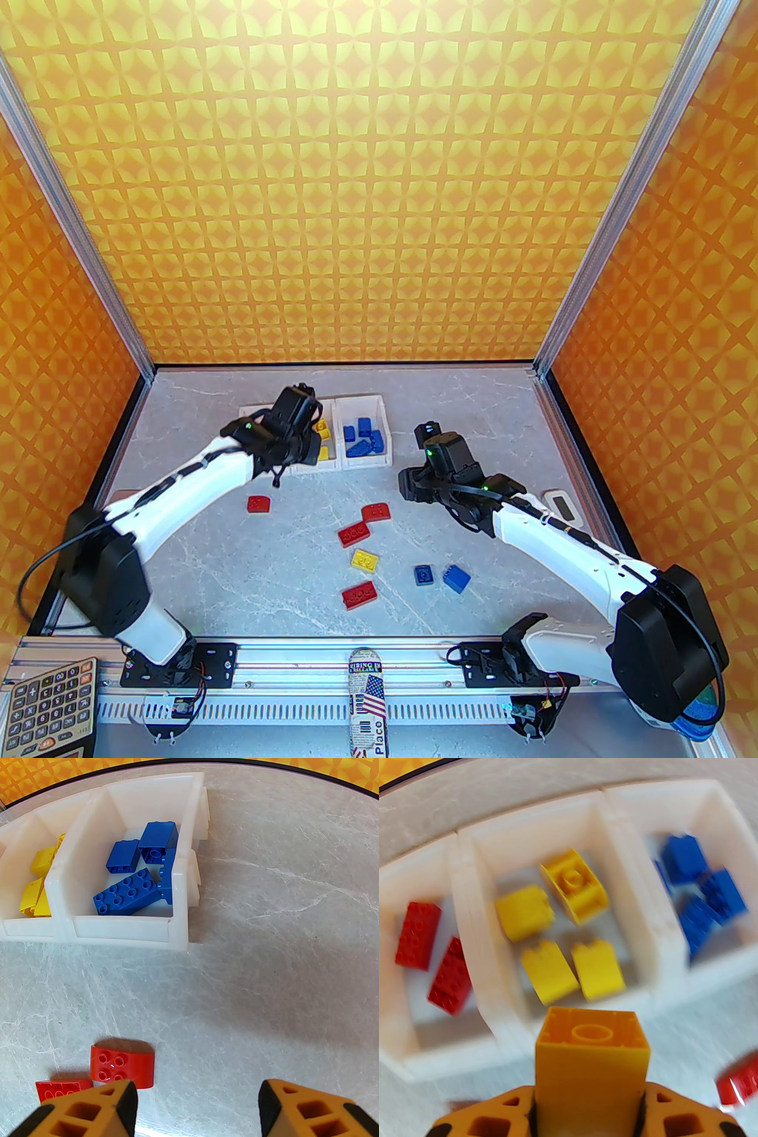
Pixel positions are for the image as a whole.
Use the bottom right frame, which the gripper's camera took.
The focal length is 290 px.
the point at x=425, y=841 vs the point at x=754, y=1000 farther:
point at x=425, y=841
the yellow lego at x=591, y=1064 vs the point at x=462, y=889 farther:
point at x=462, y=889
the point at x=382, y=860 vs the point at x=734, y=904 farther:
point at x=382, y=860
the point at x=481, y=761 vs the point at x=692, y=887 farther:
point at x=481, y=761
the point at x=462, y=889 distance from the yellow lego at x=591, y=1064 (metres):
0.165
